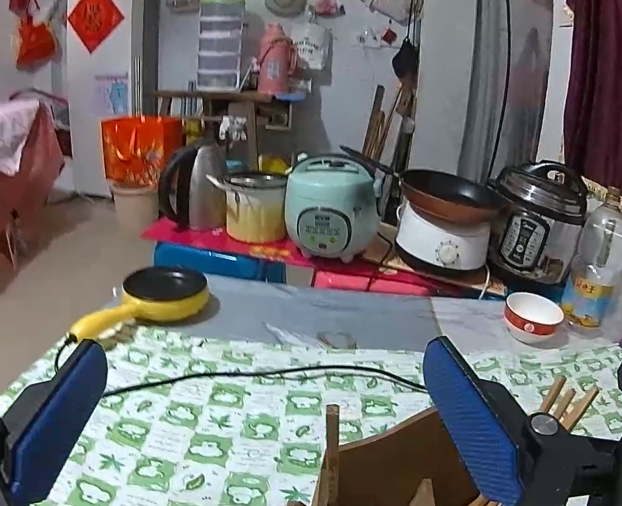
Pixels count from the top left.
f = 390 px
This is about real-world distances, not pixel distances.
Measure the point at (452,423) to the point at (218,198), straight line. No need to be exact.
0.93 m.
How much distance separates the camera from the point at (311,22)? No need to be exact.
2.02 m.
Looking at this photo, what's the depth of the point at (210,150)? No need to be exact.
0.95 m.
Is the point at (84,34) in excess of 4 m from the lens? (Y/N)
N.
